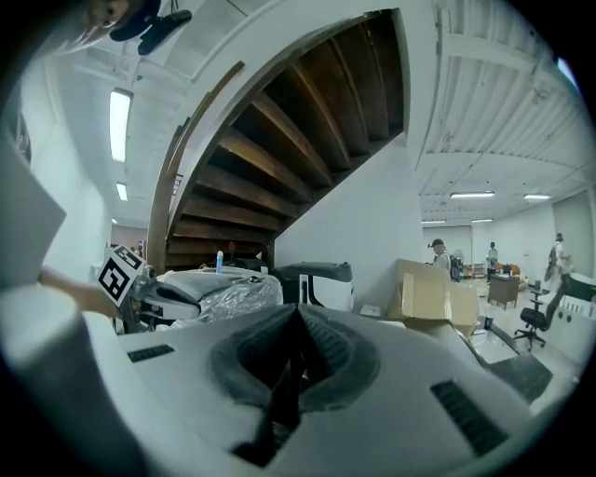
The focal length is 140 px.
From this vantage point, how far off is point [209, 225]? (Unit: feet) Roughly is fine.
approximately 4 ft
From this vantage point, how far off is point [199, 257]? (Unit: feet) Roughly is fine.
approximately 5 ft
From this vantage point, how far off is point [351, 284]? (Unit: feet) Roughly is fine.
approximately 4 ft
